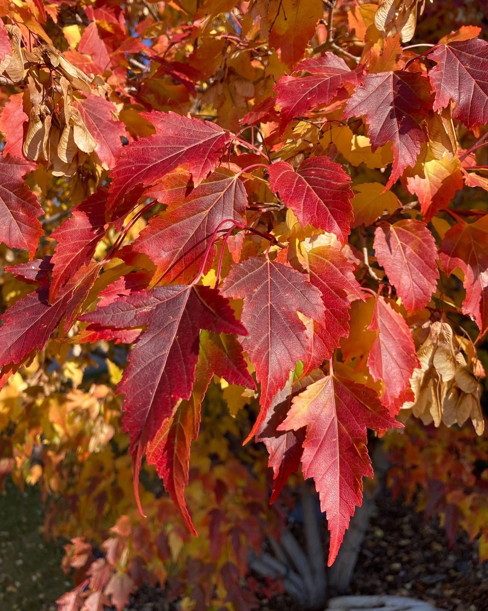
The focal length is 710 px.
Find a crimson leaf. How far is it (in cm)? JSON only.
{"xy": [337, 445], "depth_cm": 26.4}
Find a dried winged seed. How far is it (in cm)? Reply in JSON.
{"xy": [35, 132], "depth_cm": 29.1}
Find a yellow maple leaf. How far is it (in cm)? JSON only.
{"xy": [371, 203], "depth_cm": 29.9}
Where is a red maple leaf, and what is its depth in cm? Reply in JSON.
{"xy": [188, 415], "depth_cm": 23.5}
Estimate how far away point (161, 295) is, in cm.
22.7
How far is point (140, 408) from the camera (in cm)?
21.5
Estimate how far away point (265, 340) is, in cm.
23.3
